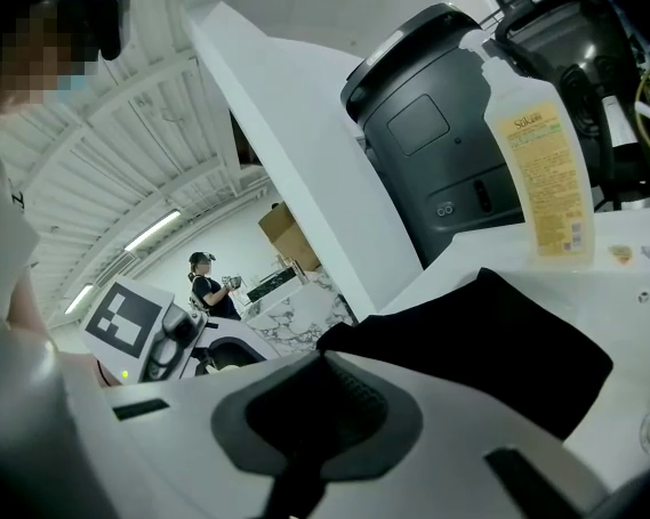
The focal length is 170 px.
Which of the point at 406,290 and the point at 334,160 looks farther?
the point at 334,160

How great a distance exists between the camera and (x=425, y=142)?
1.269 feet

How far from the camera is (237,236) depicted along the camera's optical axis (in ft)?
11.274

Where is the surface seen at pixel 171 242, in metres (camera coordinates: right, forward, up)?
(-3.273, 2.979, 0.397)

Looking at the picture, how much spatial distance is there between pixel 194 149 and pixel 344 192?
2.650 m

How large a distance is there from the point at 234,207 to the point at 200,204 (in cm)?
70.9

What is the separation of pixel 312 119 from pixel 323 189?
0.802 ft

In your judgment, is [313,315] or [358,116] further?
[313,315]

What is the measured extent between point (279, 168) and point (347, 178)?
220 mm

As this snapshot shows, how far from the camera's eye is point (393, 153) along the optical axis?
0.485m

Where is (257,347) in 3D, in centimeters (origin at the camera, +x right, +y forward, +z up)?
(-7.2, 16.5, -9.4)

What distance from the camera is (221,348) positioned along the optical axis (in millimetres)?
148

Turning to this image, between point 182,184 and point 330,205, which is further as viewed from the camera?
point 182,184

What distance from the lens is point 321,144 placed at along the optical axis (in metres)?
0.452

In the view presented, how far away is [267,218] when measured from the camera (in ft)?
4.880

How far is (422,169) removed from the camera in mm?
439

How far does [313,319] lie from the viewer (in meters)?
0.739

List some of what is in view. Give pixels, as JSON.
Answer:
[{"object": "bag", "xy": [490, 330]}]
